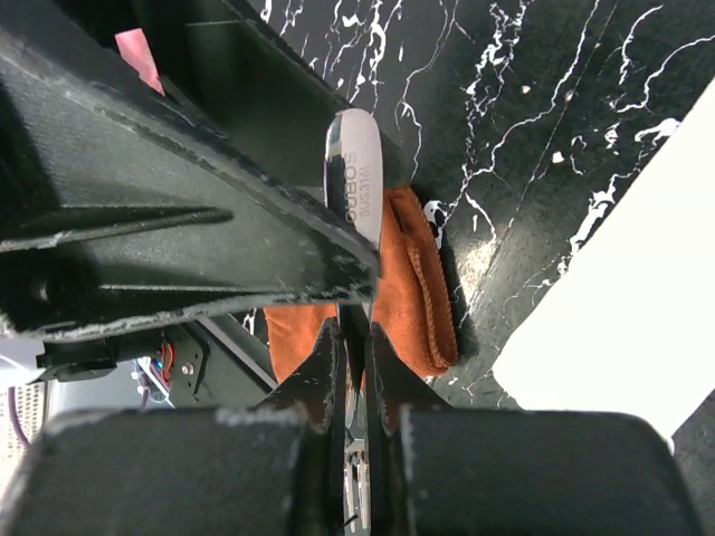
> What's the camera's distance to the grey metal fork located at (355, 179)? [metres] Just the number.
0.102
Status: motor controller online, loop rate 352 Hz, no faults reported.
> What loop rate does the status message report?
The reported loop rate is 352 Hz.
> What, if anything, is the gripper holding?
It is holding a shiny silver metal fork.
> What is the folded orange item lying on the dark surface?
It is a folded cloth.
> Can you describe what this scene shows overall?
A dark gripper is over a black surface with white marble-like veins, with a shiny metal utensil between its jaws. A folded orange cloth lies beneath it and a plain white object with a rounded corner is on the right. Parts of some equipment with wires show at the lower left.
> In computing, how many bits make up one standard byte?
Eight bits
